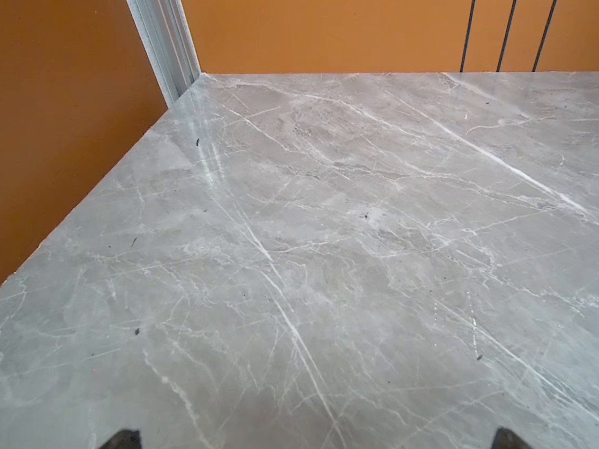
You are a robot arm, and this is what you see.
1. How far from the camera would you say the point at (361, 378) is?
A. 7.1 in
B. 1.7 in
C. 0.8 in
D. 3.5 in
A
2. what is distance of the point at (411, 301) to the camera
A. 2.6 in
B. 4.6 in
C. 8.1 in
C
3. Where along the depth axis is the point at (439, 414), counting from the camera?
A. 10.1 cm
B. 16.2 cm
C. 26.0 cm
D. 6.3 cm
B
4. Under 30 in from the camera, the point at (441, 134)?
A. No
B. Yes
B
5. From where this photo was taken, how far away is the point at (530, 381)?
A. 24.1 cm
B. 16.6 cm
B
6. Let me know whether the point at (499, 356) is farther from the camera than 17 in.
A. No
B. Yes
A
